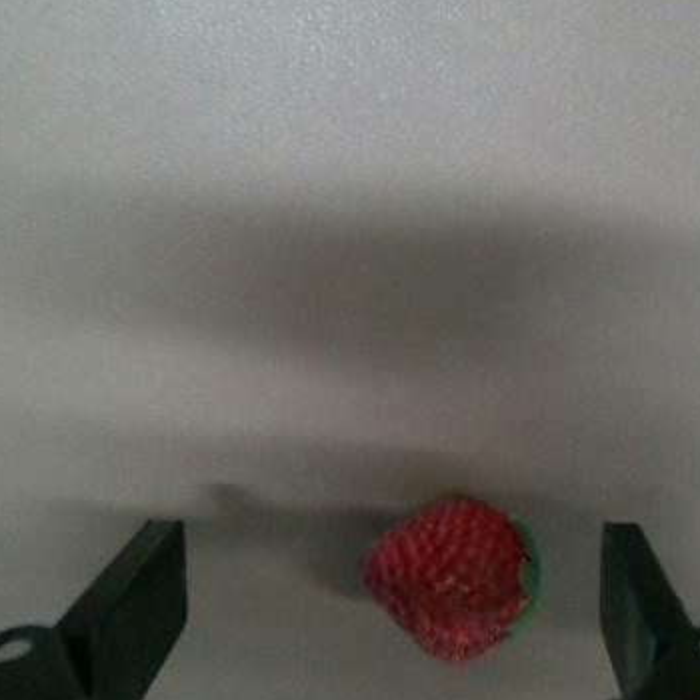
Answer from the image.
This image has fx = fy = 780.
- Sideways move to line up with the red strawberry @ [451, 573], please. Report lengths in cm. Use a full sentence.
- The horizontal offset in the image from the tool tip to the red strawberry @ [451, 573] is 1.2cm to the right.
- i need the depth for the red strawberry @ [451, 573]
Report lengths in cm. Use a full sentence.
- The distance from the camera to the red strawberry @ [451, 573] comes out to 15.5cm.
